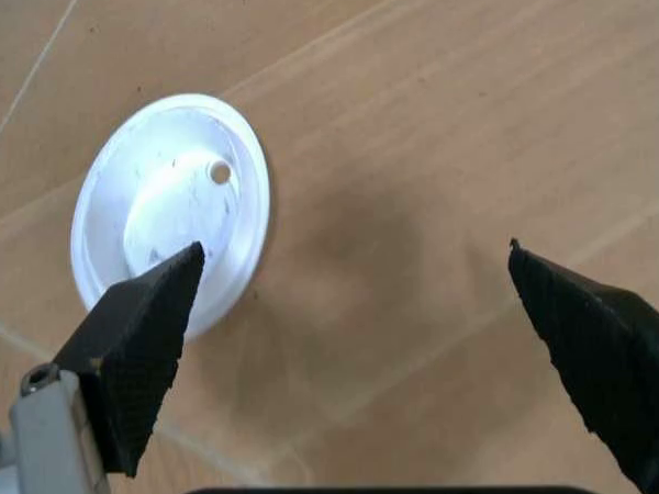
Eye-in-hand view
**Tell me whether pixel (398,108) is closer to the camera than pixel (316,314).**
No

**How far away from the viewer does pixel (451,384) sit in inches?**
Approximately 6.0 in

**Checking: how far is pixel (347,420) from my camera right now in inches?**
Approximately 6.0 in

